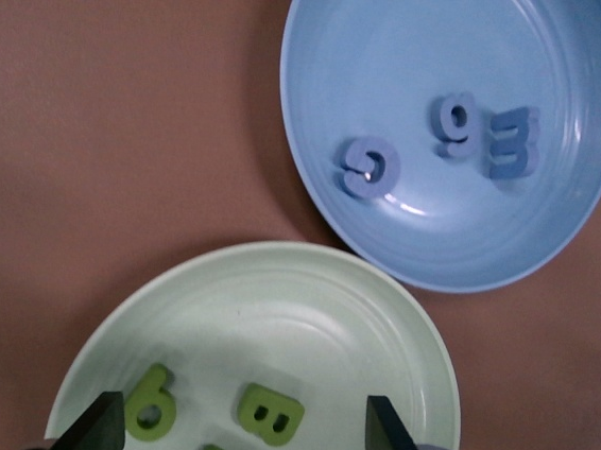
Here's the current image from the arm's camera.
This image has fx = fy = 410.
the green letter at [270, 414] grasp width = 0.022 m.
length (the green letter at [270, 414]) = 0.032 m.
estimated depth of the blue plate at [366, 64] = 0.211 m.
